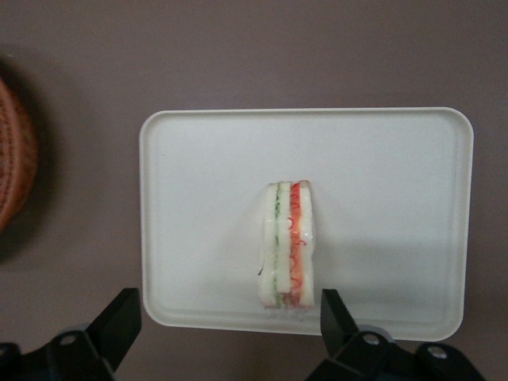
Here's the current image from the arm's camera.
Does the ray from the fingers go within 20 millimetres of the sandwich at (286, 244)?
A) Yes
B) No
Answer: B
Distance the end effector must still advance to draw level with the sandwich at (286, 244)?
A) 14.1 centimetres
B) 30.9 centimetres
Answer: A
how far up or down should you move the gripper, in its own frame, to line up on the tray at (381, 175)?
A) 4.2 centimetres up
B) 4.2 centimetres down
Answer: A
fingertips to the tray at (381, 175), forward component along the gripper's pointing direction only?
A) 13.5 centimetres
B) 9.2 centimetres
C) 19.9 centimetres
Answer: C
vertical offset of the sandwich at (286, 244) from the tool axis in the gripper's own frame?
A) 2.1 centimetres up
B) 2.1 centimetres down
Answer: B
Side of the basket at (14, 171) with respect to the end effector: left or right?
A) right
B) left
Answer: B
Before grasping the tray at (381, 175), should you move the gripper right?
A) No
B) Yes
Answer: B
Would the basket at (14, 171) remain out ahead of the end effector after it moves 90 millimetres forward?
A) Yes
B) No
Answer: A
